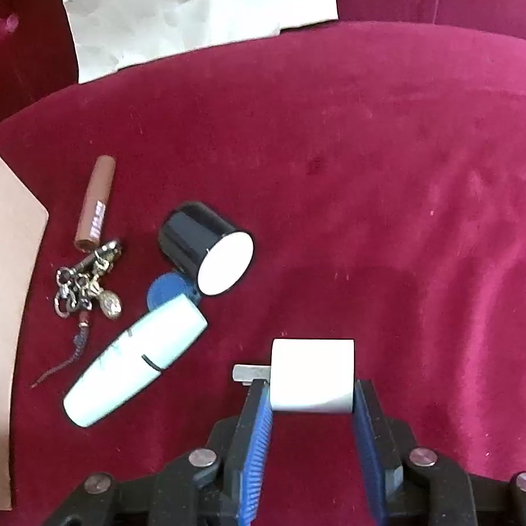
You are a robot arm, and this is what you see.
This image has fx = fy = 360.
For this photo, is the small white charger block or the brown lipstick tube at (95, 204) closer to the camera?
I'd say the small white charger block.
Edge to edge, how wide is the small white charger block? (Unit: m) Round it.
Best guess: 0.03 m.
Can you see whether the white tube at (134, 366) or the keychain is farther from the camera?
Looks like the keychain.
